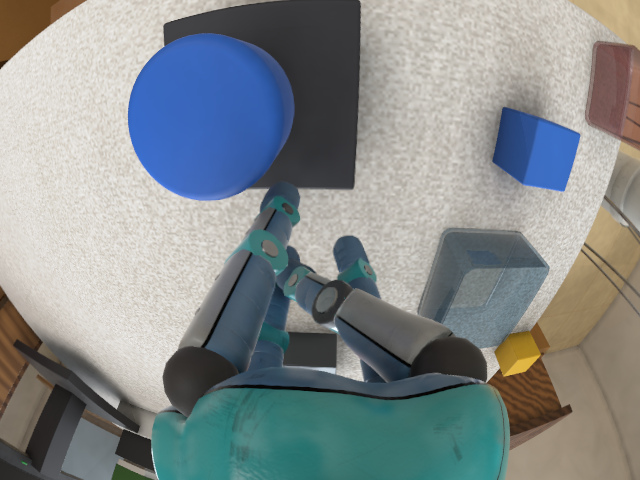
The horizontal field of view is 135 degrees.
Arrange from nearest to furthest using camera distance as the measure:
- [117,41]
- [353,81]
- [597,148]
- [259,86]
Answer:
[259,86]
[353,81]
[117,41]
[597,148]

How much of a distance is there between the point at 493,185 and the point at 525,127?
0.072 metres

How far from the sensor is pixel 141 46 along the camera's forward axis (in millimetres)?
148

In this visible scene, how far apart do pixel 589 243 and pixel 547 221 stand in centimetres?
171.6

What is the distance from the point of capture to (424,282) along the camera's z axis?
273 mm

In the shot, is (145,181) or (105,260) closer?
(145,181)

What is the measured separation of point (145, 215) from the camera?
9.45 inches

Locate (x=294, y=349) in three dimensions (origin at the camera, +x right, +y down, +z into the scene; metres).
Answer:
(-0.030, 0.130, 0.305)

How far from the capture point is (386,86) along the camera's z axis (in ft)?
0.558

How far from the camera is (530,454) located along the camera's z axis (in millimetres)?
1125

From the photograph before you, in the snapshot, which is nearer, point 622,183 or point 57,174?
point 57,174

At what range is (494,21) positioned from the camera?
0.128 metres

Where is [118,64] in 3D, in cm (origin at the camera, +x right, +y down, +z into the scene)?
(-17.4, -15.1, 15.4)

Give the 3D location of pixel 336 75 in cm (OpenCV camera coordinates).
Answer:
(0.8, -7.6, 11.0)

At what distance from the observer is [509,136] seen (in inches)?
6.43

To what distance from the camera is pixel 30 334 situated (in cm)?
50.6

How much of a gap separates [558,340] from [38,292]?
127.89 inches

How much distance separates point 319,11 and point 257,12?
2.9cm

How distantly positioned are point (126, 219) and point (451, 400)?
0.316 meters

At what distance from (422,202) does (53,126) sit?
39.6 cm

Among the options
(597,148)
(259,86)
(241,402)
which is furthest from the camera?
(597,148)

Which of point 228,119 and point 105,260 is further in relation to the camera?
point 105,260

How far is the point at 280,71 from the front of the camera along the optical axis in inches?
2.68
